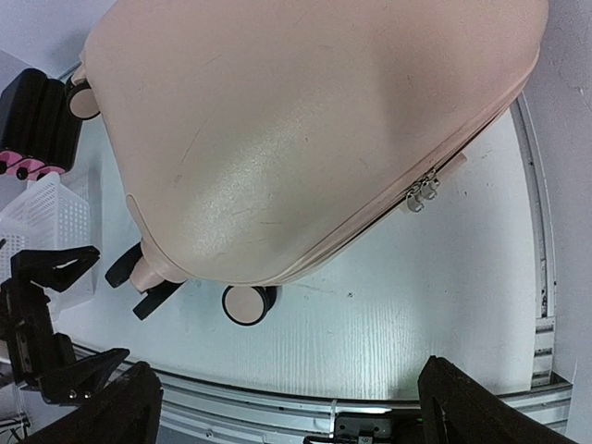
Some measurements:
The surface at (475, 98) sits 0.138 m from the camera.
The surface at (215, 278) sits 0.168 m from the camera.
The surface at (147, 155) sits 0.189 m from the camera.
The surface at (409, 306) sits 0.331 m from the camera.
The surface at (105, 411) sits 0.064 m from the camera.
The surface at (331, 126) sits 0.150 m from the camera.
